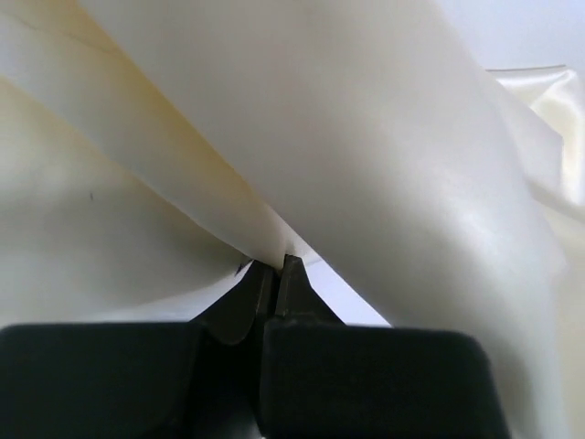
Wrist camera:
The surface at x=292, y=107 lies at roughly 13 cm from the camera.
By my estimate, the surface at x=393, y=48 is 14 cm from the camera.
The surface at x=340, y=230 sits 15 cm from the camera.
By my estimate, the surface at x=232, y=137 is 12 cm from the camera.
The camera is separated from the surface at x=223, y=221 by 13 cm.
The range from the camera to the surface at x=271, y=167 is 13 cm.
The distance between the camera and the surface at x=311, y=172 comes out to 14 cm.
